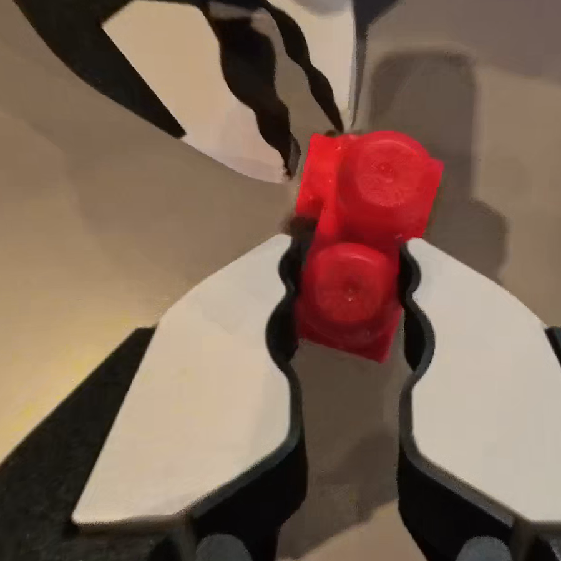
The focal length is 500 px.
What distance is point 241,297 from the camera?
4.08 inches

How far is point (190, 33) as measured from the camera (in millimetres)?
156

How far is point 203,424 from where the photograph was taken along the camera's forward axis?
0.08 m

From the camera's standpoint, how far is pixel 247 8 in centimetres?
22.5

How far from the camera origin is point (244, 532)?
71 millimetres

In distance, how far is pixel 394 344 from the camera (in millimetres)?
227

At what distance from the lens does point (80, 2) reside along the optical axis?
140 mm

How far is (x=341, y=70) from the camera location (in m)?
0.19
